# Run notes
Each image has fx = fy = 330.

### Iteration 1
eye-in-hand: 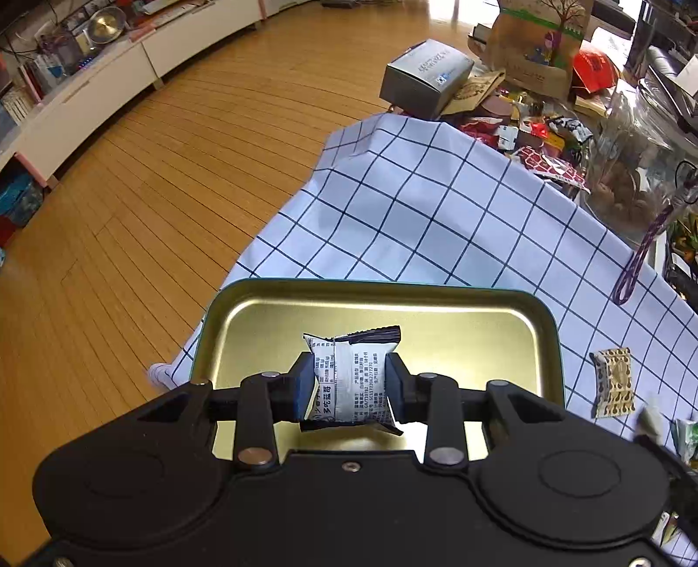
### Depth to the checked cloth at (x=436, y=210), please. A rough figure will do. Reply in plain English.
That's 29 centimeters.

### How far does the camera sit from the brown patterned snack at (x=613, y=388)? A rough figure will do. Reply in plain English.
The brown patterned snack at (x=613, y=388) sits about 22 centimeters away.


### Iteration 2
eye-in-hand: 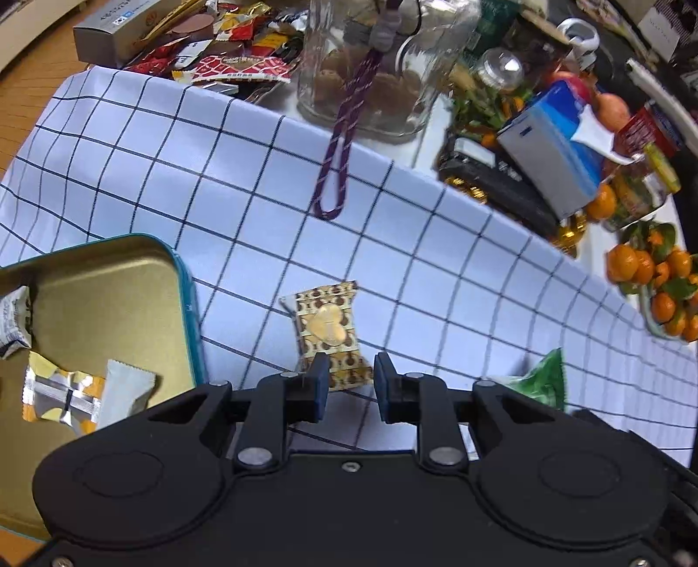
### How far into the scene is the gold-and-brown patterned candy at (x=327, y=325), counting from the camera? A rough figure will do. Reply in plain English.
The camera is 20 centimeters from the gold-and-brown patterned candy at (x=327, y=325).

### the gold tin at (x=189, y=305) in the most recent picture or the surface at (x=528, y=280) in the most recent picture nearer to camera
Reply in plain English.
I'd say the gold tin at (x=189, y=305) in the most recent picture.


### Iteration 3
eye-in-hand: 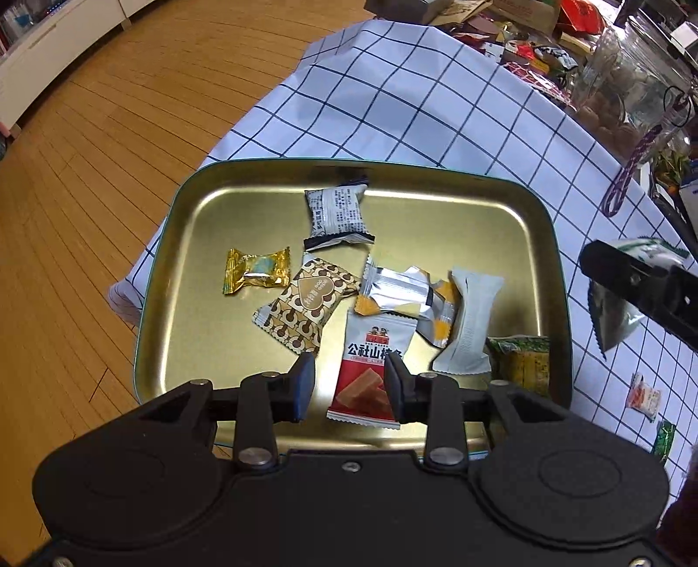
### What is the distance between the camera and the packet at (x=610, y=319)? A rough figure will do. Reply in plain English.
It's roughly 12 centimeters from the lens.

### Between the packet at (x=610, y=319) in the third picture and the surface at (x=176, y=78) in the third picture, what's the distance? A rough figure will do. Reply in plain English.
My estimate is 109 centimeters.

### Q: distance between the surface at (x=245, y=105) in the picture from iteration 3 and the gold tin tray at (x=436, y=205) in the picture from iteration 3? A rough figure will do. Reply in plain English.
Around 65 centimeters.

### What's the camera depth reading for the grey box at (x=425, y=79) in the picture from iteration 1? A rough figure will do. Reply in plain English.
32 centimeters.

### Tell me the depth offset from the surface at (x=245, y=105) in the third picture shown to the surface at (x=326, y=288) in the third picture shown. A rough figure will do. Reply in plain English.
Approximately -46 centimeters.

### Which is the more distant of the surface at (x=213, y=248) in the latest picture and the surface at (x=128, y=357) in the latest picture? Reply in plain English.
It's the surface at (x=128, y=357) in the latest picture.

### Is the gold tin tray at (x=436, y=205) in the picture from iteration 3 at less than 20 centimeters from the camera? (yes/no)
no

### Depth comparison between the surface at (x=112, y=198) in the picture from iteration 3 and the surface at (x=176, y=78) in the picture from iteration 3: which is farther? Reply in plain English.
The surface at (x=176, y=78) in the picture from iteration 3 is deeper.

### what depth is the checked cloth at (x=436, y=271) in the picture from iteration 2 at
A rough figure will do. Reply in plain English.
24 centimeters from the camera.

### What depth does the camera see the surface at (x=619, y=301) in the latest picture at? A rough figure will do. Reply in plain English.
11 centimeters or so.

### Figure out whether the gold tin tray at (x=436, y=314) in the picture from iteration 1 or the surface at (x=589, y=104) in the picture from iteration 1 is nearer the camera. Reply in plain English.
It looks like the gold tin tray at (x=436, y=314) in the picture from iteration 1 is nearer.

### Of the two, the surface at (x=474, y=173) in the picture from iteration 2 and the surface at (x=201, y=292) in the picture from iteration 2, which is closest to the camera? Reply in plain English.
The surface at (x=201, y=292) in the picture from iteration 2 is closer.

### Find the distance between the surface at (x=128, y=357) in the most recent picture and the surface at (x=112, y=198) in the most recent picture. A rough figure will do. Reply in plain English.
I'd say 38 centimeters.

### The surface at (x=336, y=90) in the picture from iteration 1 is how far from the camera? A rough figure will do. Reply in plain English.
98 centimeters, roughly.

